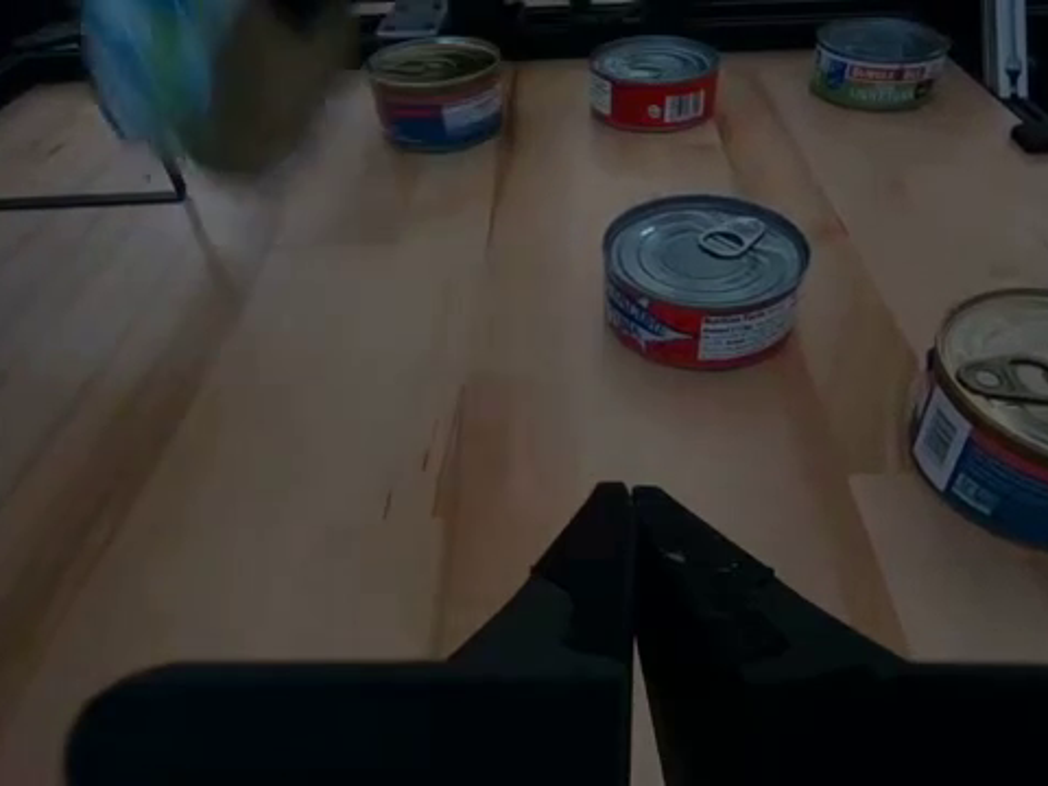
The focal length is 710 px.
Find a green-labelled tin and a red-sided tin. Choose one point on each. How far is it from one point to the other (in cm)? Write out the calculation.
Green-labelled tin: pixel (883, 55), depth ≈ 45.3 cm
Red-sided tin: pixel (653, 73), depth ≈ 44.2 cm
Difference in the image plane ≈ 15.1 cm
Depth difference = 45.3 - 44.2 = 1.1 cm
Total distance = √(difference in the image plane² + depth difference²) = √(15.1² + 1.1²) = 15.1 cm
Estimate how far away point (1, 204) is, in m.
0.415
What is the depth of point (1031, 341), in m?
0.231
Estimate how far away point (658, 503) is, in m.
0.098
